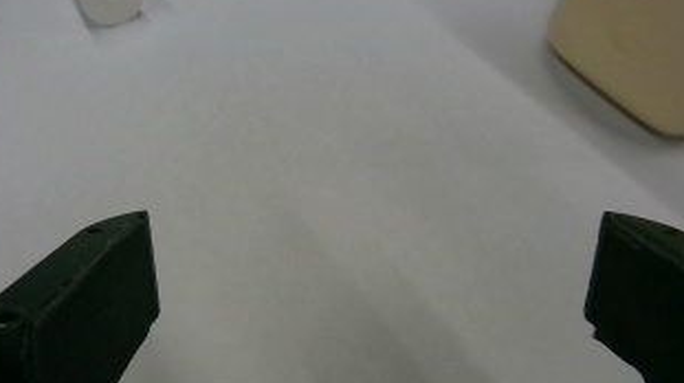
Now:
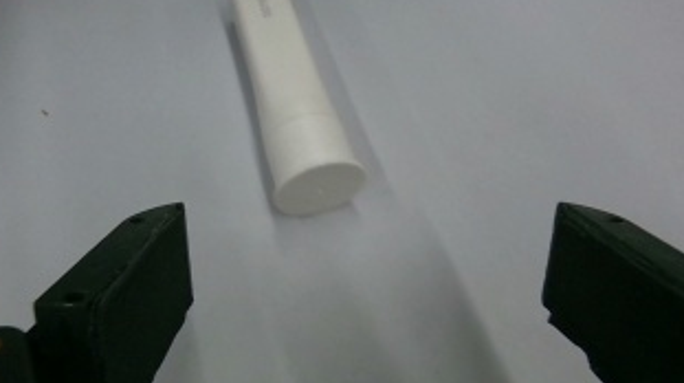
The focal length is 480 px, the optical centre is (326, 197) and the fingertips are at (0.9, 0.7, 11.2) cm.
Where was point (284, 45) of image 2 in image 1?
out of view
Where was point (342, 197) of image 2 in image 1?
[133, 6]
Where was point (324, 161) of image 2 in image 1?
out of view
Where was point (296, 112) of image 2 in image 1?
out of view
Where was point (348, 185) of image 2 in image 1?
out of view
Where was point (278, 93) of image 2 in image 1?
out of view
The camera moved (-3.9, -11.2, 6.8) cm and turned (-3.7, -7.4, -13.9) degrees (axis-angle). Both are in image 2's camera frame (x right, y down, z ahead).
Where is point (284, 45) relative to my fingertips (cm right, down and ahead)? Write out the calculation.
Match in image 1: out of view, so can't triangulate
Depth ≈ 15.3 cm
Right of the camera = (x − centre x) × depth / focal length = (284 − 326) × 15.3 / 480 = -1.3 cm
Down from the camera = (y − centre y) × depth / focal length = (45 − 197) × 15.3 / 480 = -4.8 cm
From the fingertips = (right, down, depth) − fingertips = (-1.3, -4.8, 15.3) − (0.9, 0.7, 11.2) = (-2.2, -5.5, 4.1) cm
Would closing now pinch that exact spot? no
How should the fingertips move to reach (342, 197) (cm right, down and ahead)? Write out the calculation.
Match in image 1: (133, 6)
Lens distortion: small
Corrected for the turn = (133, 6) rotated by (3.7, 7.4, 13.9) degrees = (251, -57)
Disparity in y = -57 − 197 = -254 px
Pixels from centre = -57 − 197 = -254 px
Depth = (focal length × move down − pixels from centre × move ahead) / disparity = (480 × (-11.2) − (-254) × 6.8) / (-254) = (-5376 − (-1727.2)) / (-254) = -3648.8 / (-254) = 14.4 cm
Right of the camera = (x − centre x) × depth / focal length = (342 − 326) × 14.4 / 480 = 0.5 cm
Down from the camera = (y − centre y) × depth / focal length = (197 − 197) × 14.4 / 480 = 0.0 cm
From the fingertips = (right, down, depth) − fingertips = (0.5, 0.0, 14.4) − (0.9, 0.7, 11.2) = (-0.4, -0.7, 3.2) cm
Would closing now pinch that exact spot? no
